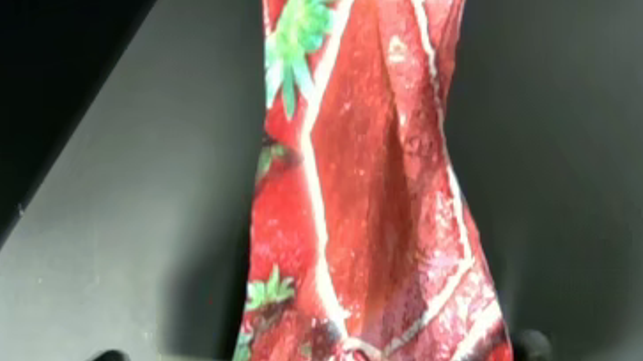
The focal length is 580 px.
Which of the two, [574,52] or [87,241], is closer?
[574,52]

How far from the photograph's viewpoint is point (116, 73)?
0.096m

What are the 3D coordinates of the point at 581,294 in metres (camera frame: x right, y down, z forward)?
(0.042, 0.018, 0.092)

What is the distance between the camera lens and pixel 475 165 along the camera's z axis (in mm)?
90

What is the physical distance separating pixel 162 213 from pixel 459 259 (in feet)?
0.167

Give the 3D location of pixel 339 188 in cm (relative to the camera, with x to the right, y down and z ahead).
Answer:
(0.3, 0.1, 8.6)

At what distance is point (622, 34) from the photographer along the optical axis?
82 millimetres

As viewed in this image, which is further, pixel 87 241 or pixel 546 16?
pixel 87 241

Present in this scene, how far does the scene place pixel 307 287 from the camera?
0.292 feet

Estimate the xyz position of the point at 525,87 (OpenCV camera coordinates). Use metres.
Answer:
(0.031, -0.014, 0.086)

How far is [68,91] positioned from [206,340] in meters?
0.050

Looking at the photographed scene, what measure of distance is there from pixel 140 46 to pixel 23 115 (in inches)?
0.87

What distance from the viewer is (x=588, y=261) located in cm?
9.1

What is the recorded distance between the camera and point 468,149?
90 millimetres

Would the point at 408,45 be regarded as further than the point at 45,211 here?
No

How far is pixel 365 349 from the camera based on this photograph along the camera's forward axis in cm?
9.5

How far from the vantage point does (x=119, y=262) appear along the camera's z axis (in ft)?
0.343

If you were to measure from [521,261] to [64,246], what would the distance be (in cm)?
8.0

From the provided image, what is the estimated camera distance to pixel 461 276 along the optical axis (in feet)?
0.286
